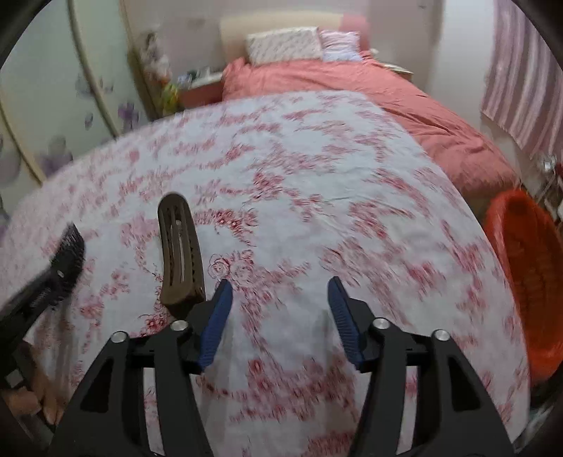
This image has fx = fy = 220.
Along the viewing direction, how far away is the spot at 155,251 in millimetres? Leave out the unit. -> 157
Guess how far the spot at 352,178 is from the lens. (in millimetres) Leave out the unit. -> 190
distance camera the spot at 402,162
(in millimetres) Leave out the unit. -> 202
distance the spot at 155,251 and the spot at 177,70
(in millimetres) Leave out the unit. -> 2240
